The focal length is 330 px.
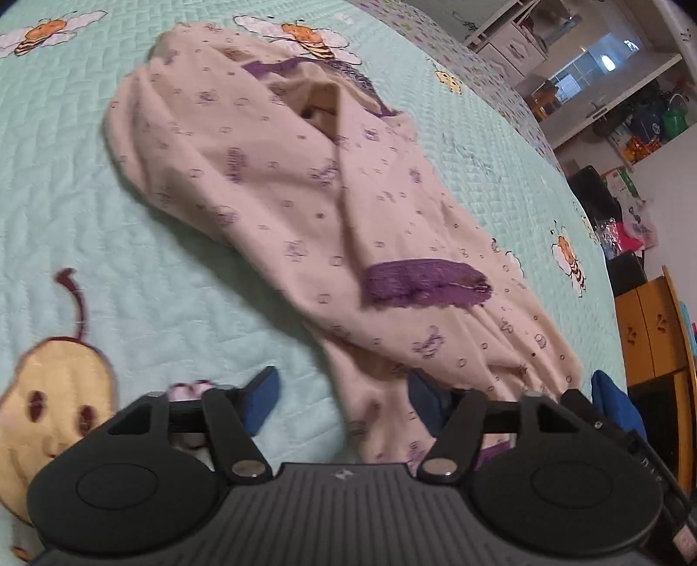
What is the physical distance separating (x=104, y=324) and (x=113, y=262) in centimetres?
3.0

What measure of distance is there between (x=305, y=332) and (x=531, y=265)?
31.9cm

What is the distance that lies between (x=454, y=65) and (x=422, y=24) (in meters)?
0.317

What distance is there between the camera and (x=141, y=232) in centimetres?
13.1

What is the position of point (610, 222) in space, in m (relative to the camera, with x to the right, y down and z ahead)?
(1.448, -0.396, 1.270)

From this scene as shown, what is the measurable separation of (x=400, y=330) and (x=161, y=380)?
112 mm

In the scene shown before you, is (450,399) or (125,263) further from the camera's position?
(125,263)

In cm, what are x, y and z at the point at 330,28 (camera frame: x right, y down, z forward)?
(-1.9, -39.6, 35.9)

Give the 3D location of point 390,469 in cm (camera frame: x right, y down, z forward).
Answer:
(1.0, 3.7, 6.0)

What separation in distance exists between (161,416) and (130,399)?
0.140 feet

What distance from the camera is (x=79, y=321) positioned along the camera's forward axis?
0.101m

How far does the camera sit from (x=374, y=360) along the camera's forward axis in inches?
6.40

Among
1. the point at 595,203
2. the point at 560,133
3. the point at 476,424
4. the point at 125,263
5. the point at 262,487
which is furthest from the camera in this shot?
the point at 560,133

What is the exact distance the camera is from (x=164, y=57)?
159mm

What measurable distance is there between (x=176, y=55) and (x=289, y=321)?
8.17 inches

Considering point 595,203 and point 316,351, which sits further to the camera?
point 595,203

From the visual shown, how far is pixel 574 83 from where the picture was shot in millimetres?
2587

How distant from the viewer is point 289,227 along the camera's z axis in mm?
157

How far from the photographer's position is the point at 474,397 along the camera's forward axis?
91mm

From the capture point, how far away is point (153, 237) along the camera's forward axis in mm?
133

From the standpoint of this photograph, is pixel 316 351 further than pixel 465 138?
No

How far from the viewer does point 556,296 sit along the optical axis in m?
0.366

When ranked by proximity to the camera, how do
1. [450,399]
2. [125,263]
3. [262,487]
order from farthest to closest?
1. [125,263]
2. [450,399]
3. [262,487]
